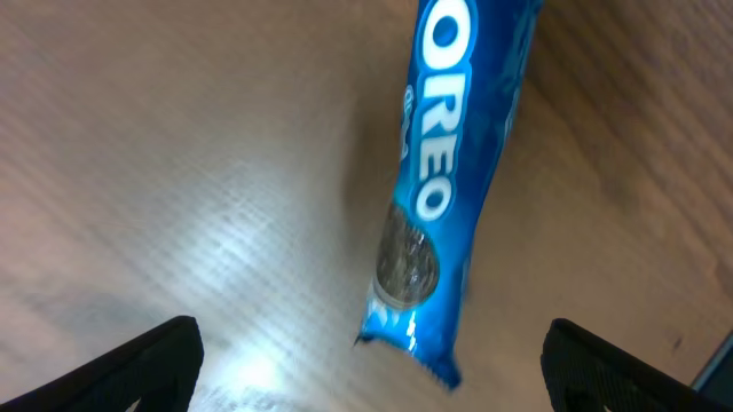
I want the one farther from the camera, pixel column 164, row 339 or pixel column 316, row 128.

Pixel column 316, row 128 is further away.

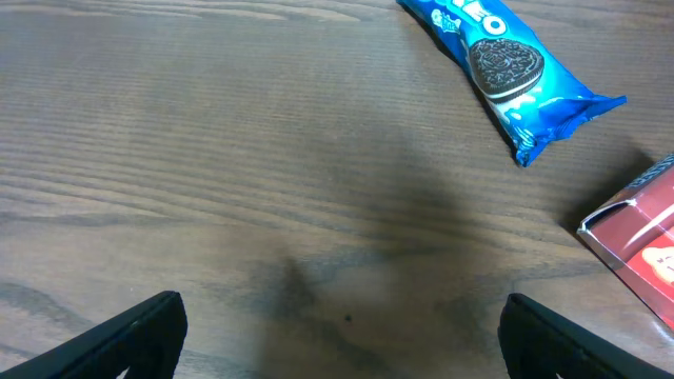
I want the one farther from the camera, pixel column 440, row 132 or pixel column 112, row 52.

Pixel column 112, row 52 is further away.

